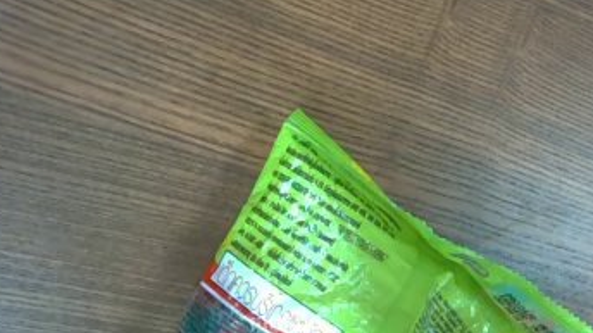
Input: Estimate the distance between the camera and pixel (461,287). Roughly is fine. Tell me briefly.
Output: Pixel (461,287) appears at a camera distance of 196 millimetres.
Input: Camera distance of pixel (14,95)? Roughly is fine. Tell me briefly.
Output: The camera depth at pixel (14,95) is 193 millimetres.
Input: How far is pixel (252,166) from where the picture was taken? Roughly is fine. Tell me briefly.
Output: The distance from the camera to pixel (252,166) is 213 millimetres.
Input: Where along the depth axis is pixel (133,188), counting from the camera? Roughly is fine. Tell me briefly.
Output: Along the camera's viewing axis, pixel (133,188) is 206 millimetres out.
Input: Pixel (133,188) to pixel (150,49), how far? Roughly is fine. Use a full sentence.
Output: The vector from pixel (133,188) to pixel (150,49) has a length of 50 millimetres.
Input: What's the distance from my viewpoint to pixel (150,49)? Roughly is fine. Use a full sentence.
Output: Relative to the camera, pixel (150,49) sits at a depth of 199 millimetres.
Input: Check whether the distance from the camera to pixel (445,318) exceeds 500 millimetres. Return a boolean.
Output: False
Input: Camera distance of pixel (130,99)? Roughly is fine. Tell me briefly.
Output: The distance from the camera to pixel (130,99) is 200 millimetres.
